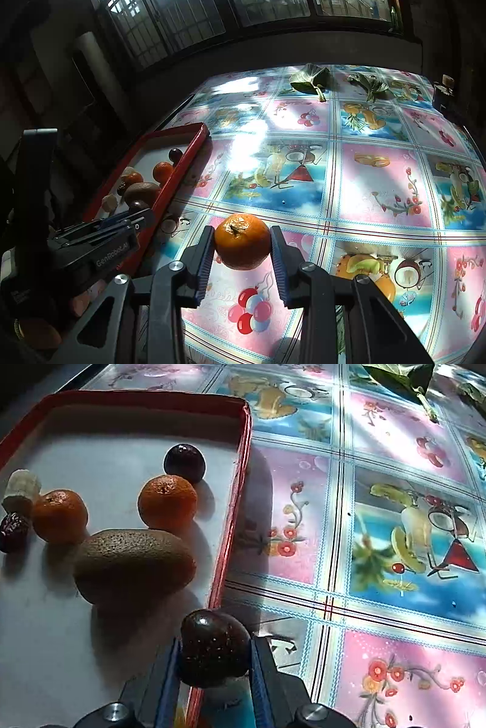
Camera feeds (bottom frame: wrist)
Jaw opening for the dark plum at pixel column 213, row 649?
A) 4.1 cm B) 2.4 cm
B
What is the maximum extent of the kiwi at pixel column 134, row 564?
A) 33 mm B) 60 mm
B
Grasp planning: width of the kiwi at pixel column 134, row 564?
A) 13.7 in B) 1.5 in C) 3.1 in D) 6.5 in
B
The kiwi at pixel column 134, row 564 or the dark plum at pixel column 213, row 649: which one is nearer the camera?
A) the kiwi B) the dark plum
B
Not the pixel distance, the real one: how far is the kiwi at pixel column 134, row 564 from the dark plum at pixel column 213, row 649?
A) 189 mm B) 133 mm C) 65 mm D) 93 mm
C
